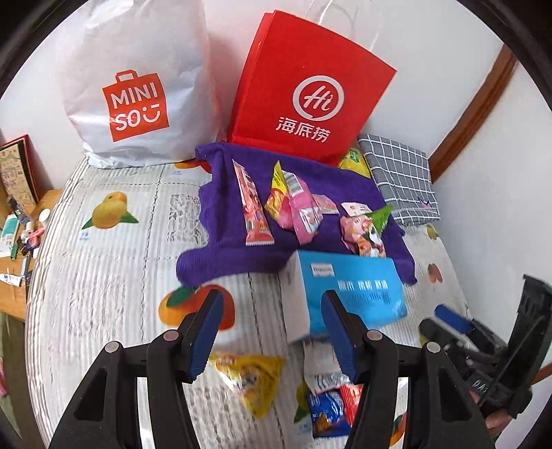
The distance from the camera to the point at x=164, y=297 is 0.198 m.
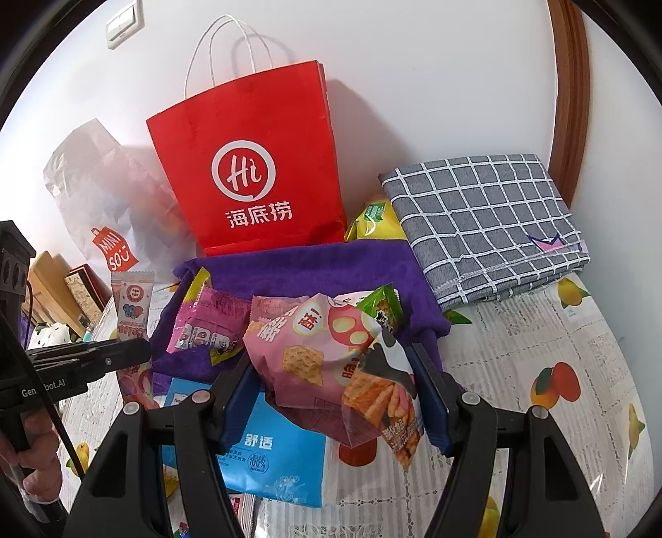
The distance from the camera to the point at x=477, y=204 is 0.332 m.
